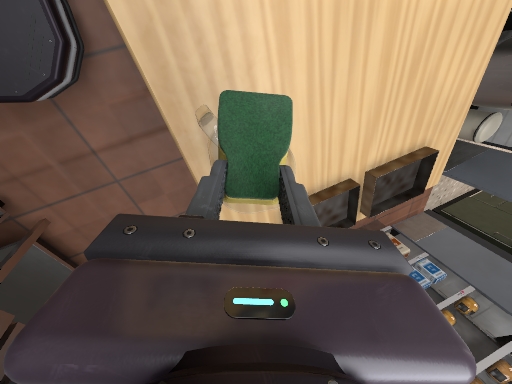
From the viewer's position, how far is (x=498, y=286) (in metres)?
1.850

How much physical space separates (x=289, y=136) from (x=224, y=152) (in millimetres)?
55

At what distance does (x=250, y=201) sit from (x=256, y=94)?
0.309 feet

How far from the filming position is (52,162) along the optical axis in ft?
3.399

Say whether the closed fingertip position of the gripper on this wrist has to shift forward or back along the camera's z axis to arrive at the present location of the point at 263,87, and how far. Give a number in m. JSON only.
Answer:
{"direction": "forward", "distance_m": 0.182}

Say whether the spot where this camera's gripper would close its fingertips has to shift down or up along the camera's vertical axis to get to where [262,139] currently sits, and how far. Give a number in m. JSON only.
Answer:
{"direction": "up", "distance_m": 0.027}

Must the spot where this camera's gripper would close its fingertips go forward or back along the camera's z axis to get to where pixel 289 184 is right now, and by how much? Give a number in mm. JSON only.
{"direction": "back", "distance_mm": 31}

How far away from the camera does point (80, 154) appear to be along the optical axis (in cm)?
105.9

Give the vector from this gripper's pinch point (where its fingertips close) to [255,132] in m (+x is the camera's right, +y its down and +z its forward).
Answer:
(0.003, -0.033, -0.004)

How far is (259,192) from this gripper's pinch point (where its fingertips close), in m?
0.024

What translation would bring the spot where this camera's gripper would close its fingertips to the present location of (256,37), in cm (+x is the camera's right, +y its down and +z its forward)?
(0.4, -22.9, 14.0)

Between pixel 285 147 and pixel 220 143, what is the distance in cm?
5.2

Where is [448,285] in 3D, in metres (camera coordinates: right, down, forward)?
(2.074, 1.007, 2.062)

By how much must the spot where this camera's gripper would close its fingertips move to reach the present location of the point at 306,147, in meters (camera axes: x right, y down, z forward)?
(0.120, -0.086, 0.279)

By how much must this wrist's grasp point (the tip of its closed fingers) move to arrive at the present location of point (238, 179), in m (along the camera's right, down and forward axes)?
(-0.010, 0.007, -0.016)

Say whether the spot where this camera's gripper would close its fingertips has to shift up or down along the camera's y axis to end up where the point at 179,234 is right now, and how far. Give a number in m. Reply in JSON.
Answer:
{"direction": "down", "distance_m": 0.032}

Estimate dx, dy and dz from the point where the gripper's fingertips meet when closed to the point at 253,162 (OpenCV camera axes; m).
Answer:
(0.001, -0.007, -0.010)

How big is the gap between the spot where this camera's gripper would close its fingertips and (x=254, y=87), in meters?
0.245

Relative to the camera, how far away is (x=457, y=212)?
2590 mm

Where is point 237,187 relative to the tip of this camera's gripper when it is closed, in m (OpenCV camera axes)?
(-0.011, 0.013, -0.018)
